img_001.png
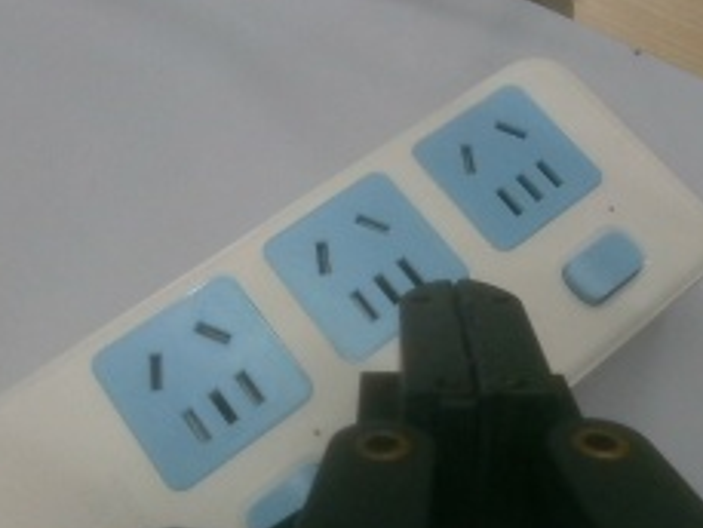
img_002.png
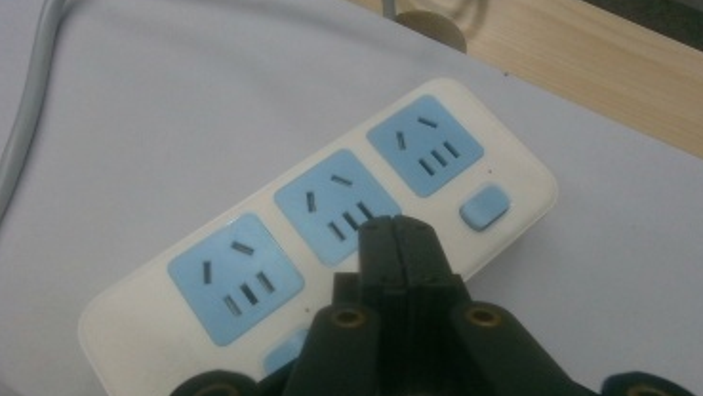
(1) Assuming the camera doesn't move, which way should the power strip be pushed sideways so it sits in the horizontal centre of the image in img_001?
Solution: right
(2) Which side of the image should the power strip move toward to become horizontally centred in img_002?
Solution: right
